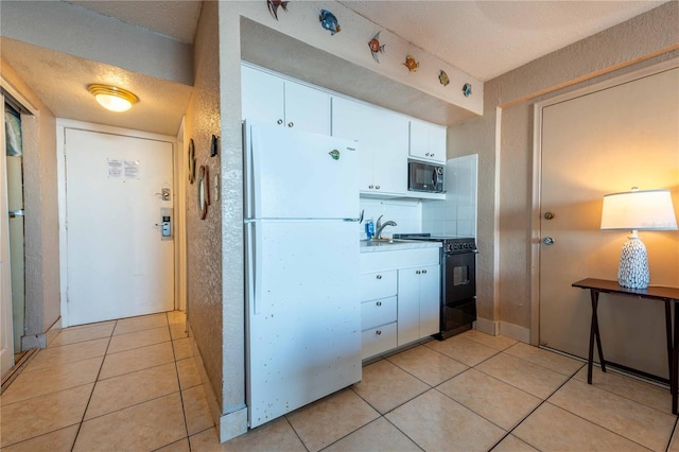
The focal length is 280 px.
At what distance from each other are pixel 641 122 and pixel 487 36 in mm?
1212

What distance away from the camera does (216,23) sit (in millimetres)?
1432

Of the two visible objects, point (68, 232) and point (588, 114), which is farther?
point (68, 232)

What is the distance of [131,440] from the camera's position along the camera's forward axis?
1382 millimetres

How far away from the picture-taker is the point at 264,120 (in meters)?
1.91

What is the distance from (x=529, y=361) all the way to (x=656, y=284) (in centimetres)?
97

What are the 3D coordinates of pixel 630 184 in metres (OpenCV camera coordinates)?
(2.05, -0.30, 1.96)

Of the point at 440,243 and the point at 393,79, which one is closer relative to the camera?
the point at 393,79

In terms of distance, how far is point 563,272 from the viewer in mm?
2283

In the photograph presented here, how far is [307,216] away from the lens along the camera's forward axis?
5.16 feet

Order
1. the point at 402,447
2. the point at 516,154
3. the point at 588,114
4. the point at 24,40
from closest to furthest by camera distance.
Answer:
the point at 402,447 < the point at 24,40 < the point at 588,114 < the point at 516,154

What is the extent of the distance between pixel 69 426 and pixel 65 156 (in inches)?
99.7

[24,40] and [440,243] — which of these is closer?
[24,40]

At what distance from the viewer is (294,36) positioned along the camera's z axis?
5.36 ft

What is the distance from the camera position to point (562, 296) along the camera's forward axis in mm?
2299

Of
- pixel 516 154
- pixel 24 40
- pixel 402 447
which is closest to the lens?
pixel 402 447

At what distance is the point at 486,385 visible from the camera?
6.05ft

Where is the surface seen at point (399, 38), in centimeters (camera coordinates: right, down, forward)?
(45, -141, 210)

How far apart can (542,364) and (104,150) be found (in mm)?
4514

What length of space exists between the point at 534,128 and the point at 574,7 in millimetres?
881

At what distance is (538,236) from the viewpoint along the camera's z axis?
2.42m

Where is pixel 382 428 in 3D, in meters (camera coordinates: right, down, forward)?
(0.23, 1.06, 1.46)

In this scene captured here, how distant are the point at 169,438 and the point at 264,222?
1.18 meters
